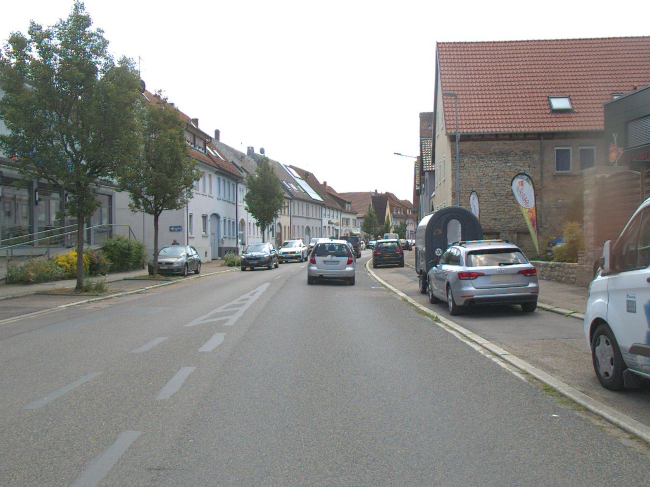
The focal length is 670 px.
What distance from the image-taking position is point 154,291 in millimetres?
21703

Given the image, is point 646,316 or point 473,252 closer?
point 646,316

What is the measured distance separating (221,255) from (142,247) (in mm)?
17503

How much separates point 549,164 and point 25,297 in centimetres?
2803

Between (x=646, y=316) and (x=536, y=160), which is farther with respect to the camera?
(x=536, y=160)

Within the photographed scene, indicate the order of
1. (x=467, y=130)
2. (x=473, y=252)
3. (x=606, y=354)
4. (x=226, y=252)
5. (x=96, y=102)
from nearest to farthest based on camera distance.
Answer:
(x=606, y=354), (x=473, y=252), (x=96, y=102), (x=467, y=130), (x=226, y=252)

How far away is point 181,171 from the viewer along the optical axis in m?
29.1

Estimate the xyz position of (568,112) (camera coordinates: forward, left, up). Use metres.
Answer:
(37.20, -13.58, 6.96)

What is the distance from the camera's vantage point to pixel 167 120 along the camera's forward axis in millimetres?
29512

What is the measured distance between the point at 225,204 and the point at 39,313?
37933 millimetres

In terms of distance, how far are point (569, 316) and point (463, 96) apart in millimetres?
28330

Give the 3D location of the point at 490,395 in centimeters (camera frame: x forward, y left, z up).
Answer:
(667, -165, -144)

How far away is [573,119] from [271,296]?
25.4 metres

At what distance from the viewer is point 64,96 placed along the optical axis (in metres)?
21.1

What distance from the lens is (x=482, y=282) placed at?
13251 millimetres

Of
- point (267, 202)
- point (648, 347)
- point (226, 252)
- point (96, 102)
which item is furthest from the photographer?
point (267, 202)

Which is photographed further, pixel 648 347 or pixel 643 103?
pixel 643 103

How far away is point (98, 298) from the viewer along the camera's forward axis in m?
19.9

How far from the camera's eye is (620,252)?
6.82 meters

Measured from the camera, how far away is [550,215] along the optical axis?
36.0 m

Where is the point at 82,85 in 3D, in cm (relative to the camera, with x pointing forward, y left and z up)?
(2223, 811, 503)

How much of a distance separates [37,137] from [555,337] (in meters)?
16.9

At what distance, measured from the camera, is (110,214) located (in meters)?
38.2
